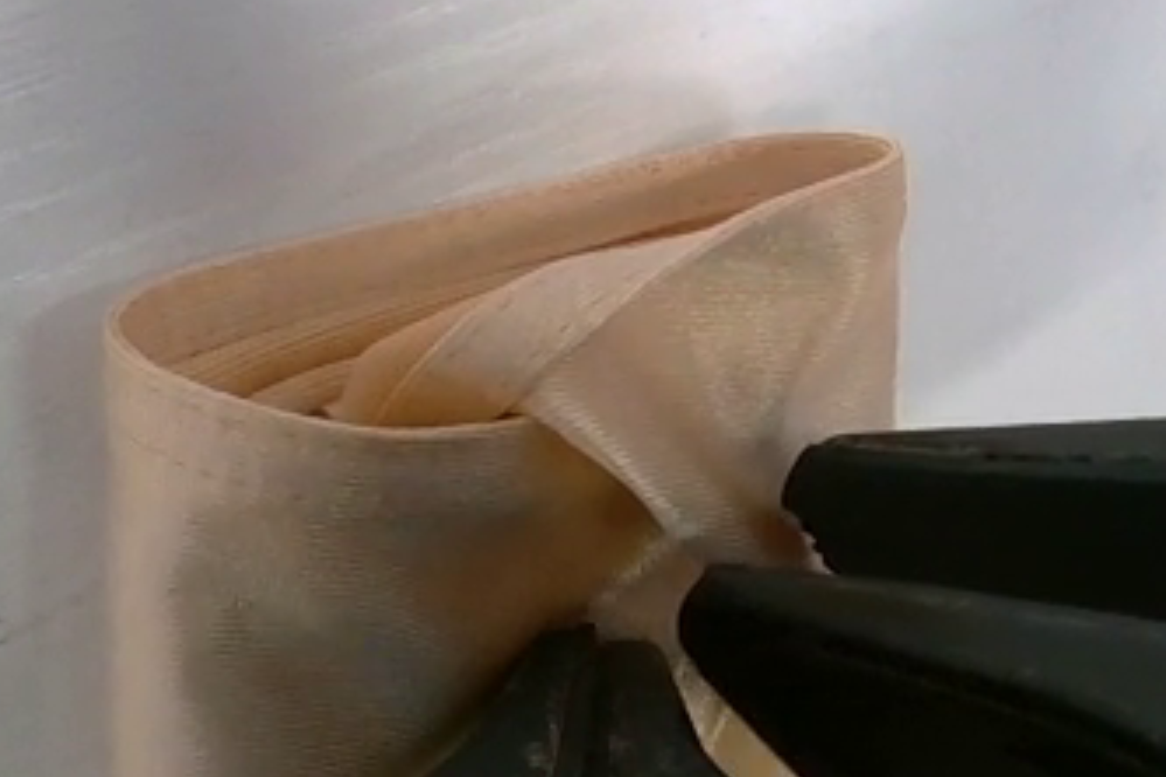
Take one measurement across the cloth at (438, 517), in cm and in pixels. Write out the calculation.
Physical span ≈ 6.3 cm
Opposite edges: (113, 517), (782, 517)
Span in pixels = 782 − 113 = 669 px
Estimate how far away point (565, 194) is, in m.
0.139
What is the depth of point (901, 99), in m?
0.165
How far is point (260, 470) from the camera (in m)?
0.113
